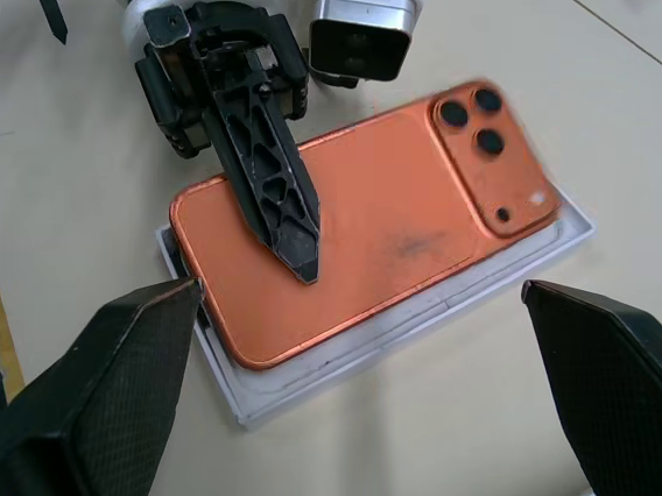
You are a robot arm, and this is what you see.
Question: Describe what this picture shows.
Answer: A black robotic gripper reaches over an orange phone with several camera lenses, which rests on a shallow white box on a pale surface.

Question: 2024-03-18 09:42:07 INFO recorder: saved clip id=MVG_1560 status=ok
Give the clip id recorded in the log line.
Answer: The clip id is MVG_1560.

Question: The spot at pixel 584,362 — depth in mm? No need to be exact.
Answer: 78 mm.

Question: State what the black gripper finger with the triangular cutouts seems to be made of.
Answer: It seems to be made of black plastic.

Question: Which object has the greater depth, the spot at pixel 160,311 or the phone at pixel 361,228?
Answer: The phone at pixel 361,228.

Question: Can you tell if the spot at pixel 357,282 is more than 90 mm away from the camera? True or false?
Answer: True.

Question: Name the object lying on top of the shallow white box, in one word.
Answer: Phone

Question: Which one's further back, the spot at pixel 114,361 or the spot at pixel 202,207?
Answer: The spot at pixel 202,207.

